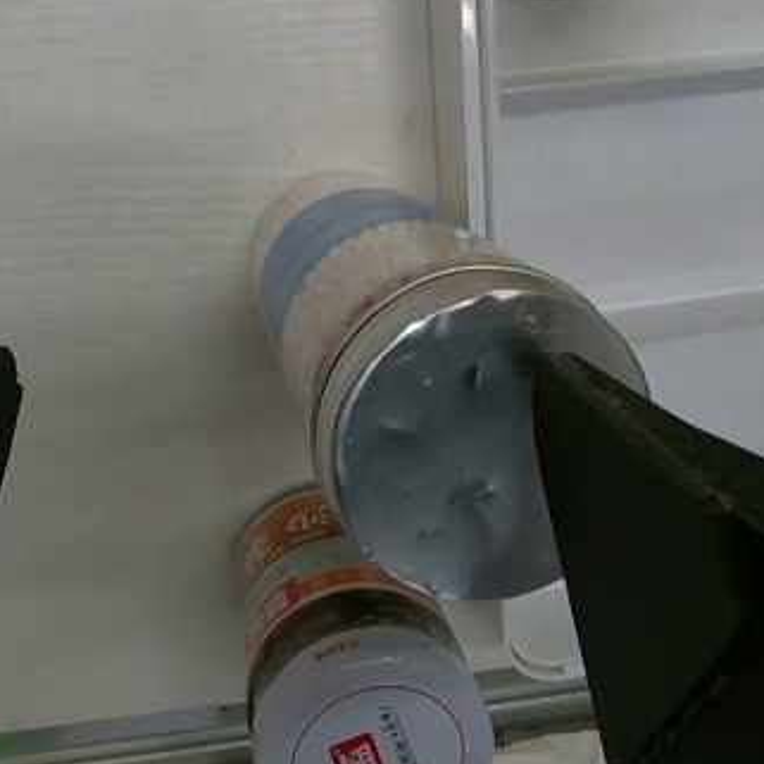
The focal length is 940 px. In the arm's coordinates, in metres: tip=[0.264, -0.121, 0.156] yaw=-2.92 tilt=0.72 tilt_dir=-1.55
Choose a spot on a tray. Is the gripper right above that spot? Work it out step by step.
Tray: at (753, 155)
Spot straight below the gripper: (206, 233)
Offset right in the picture ≈ 0.178 m
Offset up in the picture ≈ 0.023 m
Picture right, in the arm's axes = (cos(yaw), sin(yaw)) = (cos(-2.92), sin(-2.92)) = (-0.976, -0.220)
Picture up, in the arm's axes = (-sin(yaw), cos(yaw)) = (0.220, -0.976)
Move = offset right × picture right + offset up × picture up = 0.178 × (-0.976, -0.220) + 0.023 × (0.220, -0.976) = (-0.169, -0.062) m
Target = tip + move = (0.264, -0.121) + (-0.169, -0.062) = (0.095, -0.183) m
Length of the move = √((-0.169)² + (-0.062)²) = 0.180 m
Lined up (within 0.02 m)? 0.180 ≥ 0.02, so no
